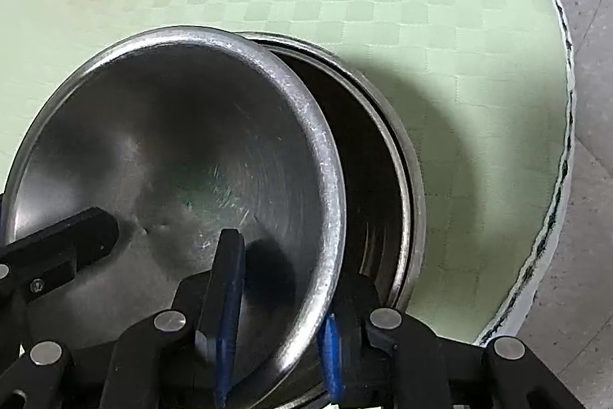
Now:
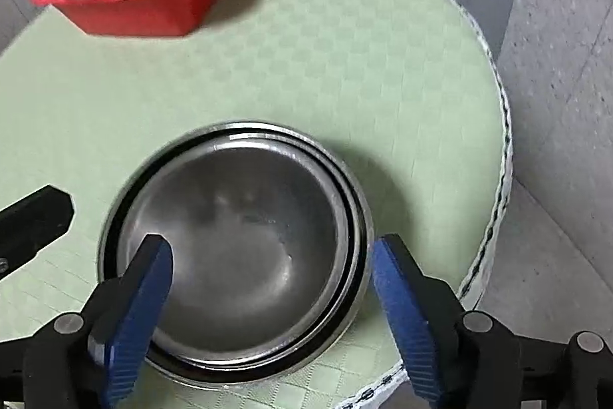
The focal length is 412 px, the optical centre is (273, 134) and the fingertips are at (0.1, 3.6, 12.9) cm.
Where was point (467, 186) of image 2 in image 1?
[528, 105]
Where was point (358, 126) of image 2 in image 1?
[377, 37]
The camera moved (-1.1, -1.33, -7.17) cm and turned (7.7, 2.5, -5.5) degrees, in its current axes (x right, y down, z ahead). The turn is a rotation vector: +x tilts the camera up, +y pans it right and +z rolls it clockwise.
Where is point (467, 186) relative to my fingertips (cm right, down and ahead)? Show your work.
Match in image 1: (528, 105)
Lens distortion: too large to triangulate
Depth ≈ 25.2 cm
Right of the camera ≈ 12.9 cm
Down from the camera ≈ 3.5 cm
Offset = (right, down, depth) - fingertips = (12.9, 3.5, 25.2) - (0.1, 3.6, 12.9) = (12.8, -0.1, 12.3) cm
Would the fingertips close on that exact spot? no
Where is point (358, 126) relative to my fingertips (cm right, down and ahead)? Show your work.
Match in image 1: (377, 37)
Lens distortion: too large to triangulate
Depth ≈ 29.8 cm
Right of the camera = (x - centre x) × depth / focal length = (358 - 273) × 29.8 / 412 = 6.1 cm
Down from the camera = (y - centre y) × depth / focal length = (126 - 134) × 29.8 / 412 = -0.6 cm
Offset = (right, down, depth) - fingertips = (6.1, -0.6, 29.8) - (0.1, 3.6, 12.9) = (6.0, -4.2, 16.9) cm
Would the fingertips close on that exact spot? no
